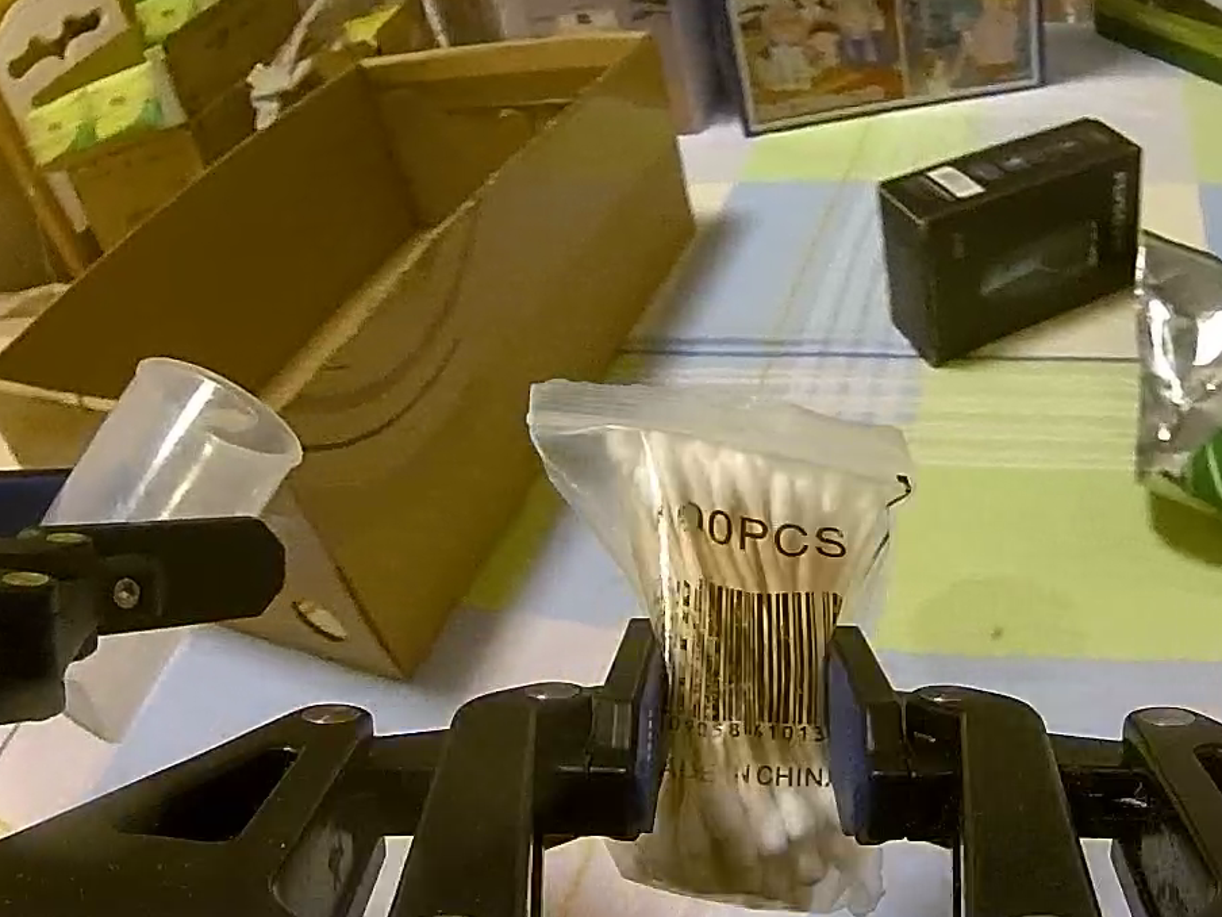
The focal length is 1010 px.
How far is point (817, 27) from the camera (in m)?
0.649
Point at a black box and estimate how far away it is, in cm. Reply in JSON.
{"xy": [1003, 237], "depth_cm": 44.5}
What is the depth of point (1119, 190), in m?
0.456
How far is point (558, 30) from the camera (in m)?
0.681
